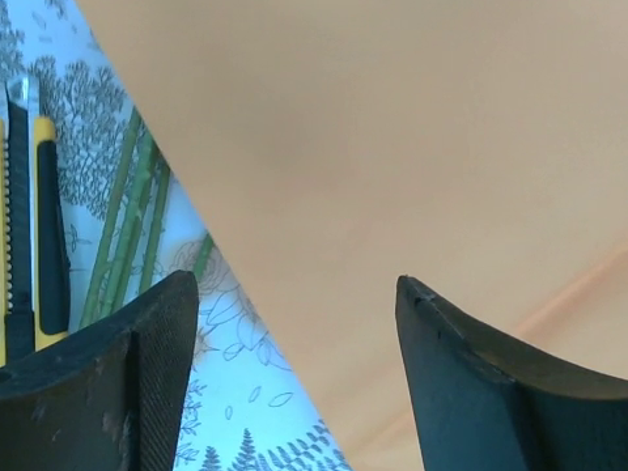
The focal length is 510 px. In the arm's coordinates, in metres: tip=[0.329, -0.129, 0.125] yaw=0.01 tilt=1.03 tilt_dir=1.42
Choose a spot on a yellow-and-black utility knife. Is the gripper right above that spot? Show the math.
Yellow-and-black utility knife: pixel (13, 232)
Where the gripper would land: (241, 287)
Error right in the picture ≈ -0.103 m
Error up in the picture ≈ 0.024 m
Picture right, in the arm's axes = (cos(yaw), sin(yaw)) = (cos(0.01), sin(0.01)) = (1.000, 0.010)
Picture up, in the arm's axes = (-sin(yaw), cos(yaw)) = (-0.010, 1.000)
Move = error right × picture right + error up × picture up = -0.103 × (1.000, 0.010) + 0.024 × (-0.010, 1.000) = (-0.103, 0.023) m
Target = tip + move = (0.329, -0.129) + (-0.103, 0.023) = (0.226, -0.106) m
Distance to move = √((-0.103)² + 0.023²) = 0.106 m
Lined up (within 0.02 m)? 0.106 ≥ 0.02, so no
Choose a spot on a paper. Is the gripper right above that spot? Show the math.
Paper: pixel (402, 75)
Where the gripper would land: (241, 287)
Error right in the picture ≈ 0.087 m
Error up in the picture ≈ 0.117 m
Picture right, in the arm's axes = (cos(yaw), sin(yaw)) = (cos(0.01), sin(0.01)) = (1.000, 0.010)
Picture up, in the arm's axes = (-sin(yaw), cos(yaw)) = (-0.010, 1.000)
Move = error right × picture right + error up × picture up = 0.087 × (1.000, 0.010) + 0.117 × (-0.010, 1.000) = (0.086, 0.118) m
Target = tip + move = (0.329, -0.129) + (0.086, 0.118) = (0.415, -0.011) m
Distance to move = √(0.086² + 0.118²) = 0.146 m
Lined up (within 0.02 m)? 0.146 ≥ 0.02, so no
